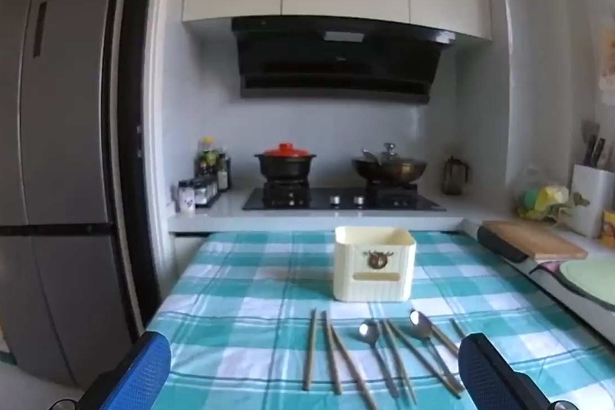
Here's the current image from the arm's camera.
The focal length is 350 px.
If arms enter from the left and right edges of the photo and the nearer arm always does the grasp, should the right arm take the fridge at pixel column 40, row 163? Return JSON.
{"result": "no"}

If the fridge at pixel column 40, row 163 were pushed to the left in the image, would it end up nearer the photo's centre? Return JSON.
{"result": "no"}

